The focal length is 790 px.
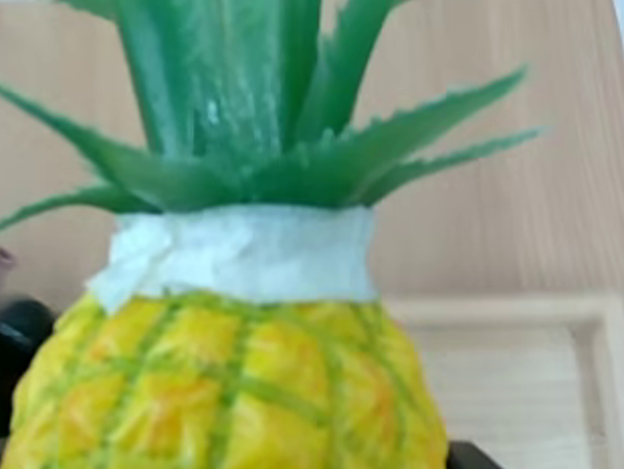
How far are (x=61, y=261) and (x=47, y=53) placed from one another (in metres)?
0.094

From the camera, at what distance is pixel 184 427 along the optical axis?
84mm

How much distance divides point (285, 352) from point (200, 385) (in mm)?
10

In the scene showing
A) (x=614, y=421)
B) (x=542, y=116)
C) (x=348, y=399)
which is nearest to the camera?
(x=348, y=399)

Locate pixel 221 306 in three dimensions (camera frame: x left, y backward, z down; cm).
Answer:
(1.1, -9.5, 0.9)

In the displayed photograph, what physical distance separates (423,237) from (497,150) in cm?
4.7

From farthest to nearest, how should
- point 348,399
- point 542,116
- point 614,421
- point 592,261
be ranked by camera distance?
point 542,116, point 592,261, point 614,421, point 348,399

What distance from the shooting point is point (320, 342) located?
94mm

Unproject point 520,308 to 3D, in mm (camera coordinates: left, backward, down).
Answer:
(-69, -258, 24)

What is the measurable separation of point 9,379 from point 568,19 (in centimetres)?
25.6

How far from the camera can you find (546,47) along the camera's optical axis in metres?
0.323

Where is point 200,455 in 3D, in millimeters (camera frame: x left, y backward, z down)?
(12, -83, 24)

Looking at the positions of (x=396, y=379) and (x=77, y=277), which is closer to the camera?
(x=396, y=379)

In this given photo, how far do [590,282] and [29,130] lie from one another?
0.738ft

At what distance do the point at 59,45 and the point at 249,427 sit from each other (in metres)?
0.285

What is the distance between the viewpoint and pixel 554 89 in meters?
0.316

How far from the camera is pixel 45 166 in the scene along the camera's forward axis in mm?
310

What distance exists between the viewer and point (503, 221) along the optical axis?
294 millimetres

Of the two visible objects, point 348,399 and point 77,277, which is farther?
point 77,277

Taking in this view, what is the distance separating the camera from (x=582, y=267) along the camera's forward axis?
0.286 meters

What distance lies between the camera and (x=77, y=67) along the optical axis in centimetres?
32.8

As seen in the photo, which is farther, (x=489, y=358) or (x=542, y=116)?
(x=542, y=116)

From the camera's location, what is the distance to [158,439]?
0.084m
